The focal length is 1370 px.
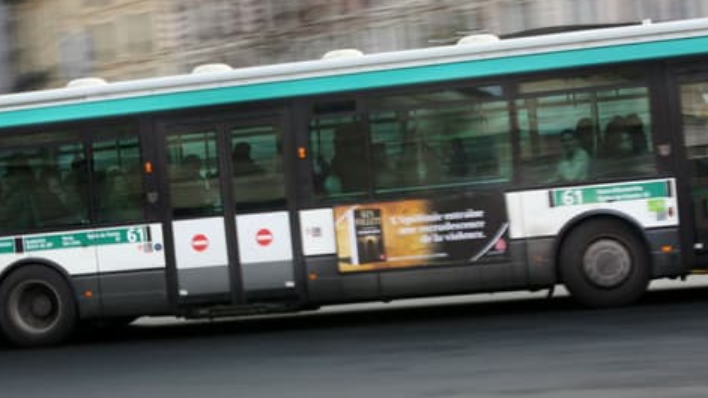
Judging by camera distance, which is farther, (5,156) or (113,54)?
(113,54)

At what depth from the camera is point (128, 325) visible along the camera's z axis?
18.1 meters

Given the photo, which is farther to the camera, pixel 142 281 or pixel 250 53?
pixel 250 53

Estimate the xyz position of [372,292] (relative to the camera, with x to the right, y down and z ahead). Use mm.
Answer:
(192, 991, 14597)

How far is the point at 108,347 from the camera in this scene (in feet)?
49.4

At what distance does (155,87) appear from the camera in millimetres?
15234

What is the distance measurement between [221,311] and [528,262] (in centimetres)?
335

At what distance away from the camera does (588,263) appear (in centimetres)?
1421

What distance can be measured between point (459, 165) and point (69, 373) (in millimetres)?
4569

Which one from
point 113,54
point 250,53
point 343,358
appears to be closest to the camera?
point 343,358

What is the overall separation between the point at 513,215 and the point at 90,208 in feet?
15.4

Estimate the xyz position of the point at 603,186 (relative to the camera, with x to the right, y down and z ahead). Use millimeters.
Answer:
(2587, -125, 14214)

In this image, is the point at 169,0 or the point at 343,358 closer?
the point at 343,358

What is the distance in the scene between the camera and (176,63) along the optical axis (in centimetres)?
5858

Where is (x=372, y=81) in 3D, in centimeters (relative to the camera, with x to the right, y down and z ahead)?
(20, -127, 1483)

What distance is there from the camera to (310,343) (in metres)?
13.6

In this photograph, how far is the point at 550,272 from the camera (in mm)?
14279

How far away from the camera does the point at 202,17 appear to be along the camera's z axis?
57060 mm

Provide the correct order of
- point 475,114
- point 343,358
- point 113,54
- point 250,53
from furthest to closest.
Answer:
1. point 113,54
2. point 250,53
3. point 475,114
4. point 343,358

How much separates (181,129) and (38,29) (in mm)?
53824

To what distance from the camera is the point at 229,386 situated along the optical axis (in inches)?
438

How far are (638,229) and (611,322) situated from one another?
1534 mm

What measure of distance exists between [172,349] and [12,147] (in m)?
3.21
